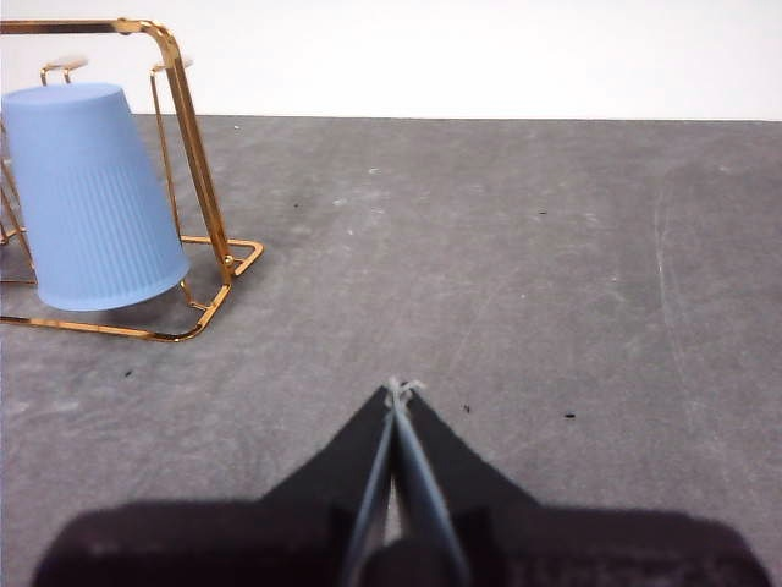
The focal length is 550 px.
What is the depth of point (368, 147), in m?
0.640
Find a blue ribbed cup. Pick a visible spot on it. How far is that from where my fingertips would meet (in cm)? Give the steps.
Where the fingertips would meet: pixel (405, 423), depth ≈ 12.3 cm
Blue ribbed cup: pixel (106, 251), depth ≈ 29.3 cm
Forward = object depth - fingertip depth = 29.3 - 12.3 = 17.0 cm
Right of the fingertips ≈ -15.7 cm
Down from the fingertips ≈ -5.1 cm
Total distance = √(forward² + right² + down²) = √(17.0² + (-15.7)² + (-5.1)²) = 23.7 cm
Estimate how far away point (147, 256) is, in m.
0.308
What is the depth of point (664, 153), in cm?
59.7
